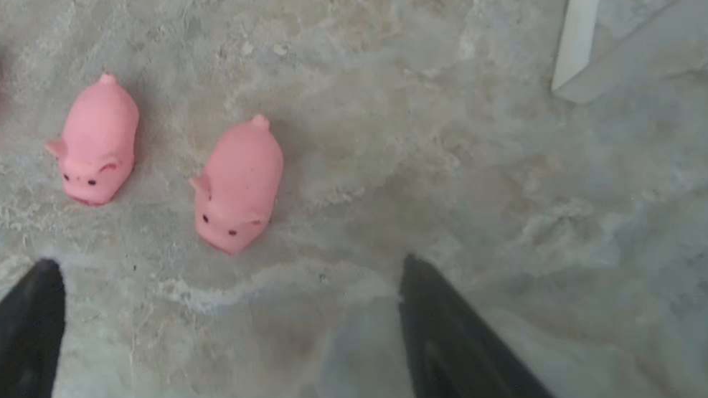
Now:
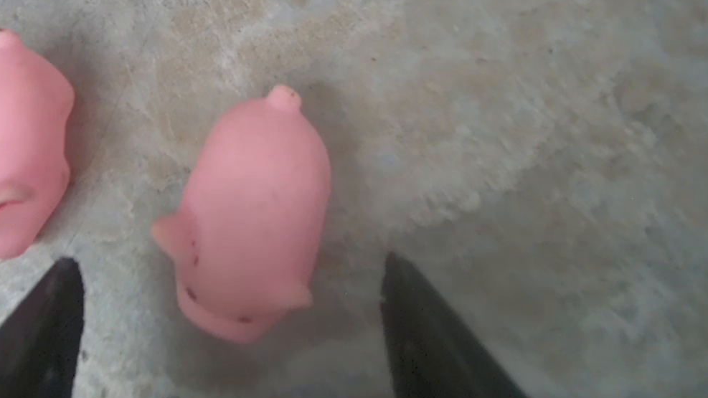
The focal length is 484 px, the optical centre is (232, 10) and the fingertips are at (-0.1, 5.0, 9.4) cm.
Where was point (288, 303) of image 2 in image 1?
[258, 227]
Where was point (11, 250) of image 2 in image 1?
[101, 199]
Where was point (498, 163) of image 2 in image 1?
[376, 171]
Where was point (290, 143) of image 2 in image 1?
[262, 145]
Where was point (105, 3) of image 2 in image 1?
[159, 65]
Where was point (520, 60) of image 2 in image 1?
[392, 116]
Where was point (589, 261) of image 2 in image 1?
[419, 226]
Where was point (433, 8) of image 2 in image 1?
[348, 83]
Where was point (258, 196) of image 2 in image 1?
[244, 169]
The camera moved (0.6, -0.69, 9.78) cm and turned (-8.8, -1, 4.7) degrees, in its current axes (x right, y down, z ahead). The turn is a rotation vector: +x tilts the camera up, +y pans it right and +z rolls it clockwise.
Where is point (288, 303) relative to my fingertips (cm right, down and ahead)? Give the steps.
Same point in image 1: (258, 227)
Lens distortion: small
With the camera's turn undone = (258, 227) rotated by (8.8, 1, -4.7) degrees = (279, 140)
Shift in y = 140 - 303 = -163 px
Pixels from centre = 140 - 10 = 130 px
Depth = (focal length * move down - pixels from centre * move ahead) / shift = (484 * (-0.69) - 130 * 9.78) / (-163) = (-333.96 - 1271.4) / (-163) = -1605.36 / (-163) = 9.8 cm
Right of the camera ≈ 1.2 cm
Down from the camera ≈ 5.6 cm
From the fingertips = (right, down, depth) - fingertips = (1.2, 5.6, 9.8) - (-0.1, 5.0, 9.4) = (1.3, 0.6, 0.4) cm
Between the fingers? yes
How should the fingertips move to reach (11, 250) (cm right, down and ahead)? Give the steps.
Same point in image 1: (101, 199)
Lens distortion: small
With the camera's turn undone = (101, 199) rotated by (8.8, 1, -4.7) degrees = (128, 126)
Shift in y = 126 - 250 = -124 px
Pixels from centre = 126 - 10 = 116 px
Depth = (focal length * move down - pixels from centre * move ahead) / shift = (484 * (-0.69) - 116 * 9.78) / (-124) = (-333.96 - 1134.48) / (-124) = -1468.44 / (-124) = 11.8 cm
Right of the camera ≈ -5.3 cm
Down from the camera ≈ 5.5 cm
From the fingertips = (right, down, depth) - fingertips = (-5.3, 5.5, 11.8) - (-0.1, 5.0, 9.4) = (-5.2, 0.5, 2.4) cm
Between the fingers? no
